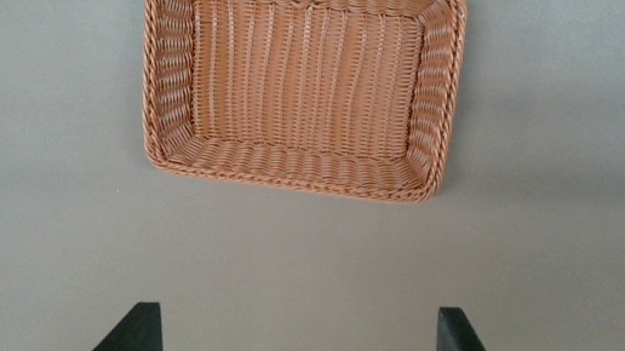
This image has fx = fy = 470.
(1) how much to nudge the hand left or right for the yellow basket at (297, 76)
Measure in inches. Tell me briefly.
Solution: Best guess: 1.2 inches left.
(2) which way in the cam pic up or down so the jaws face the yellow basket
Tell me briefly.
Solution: Direction: up.
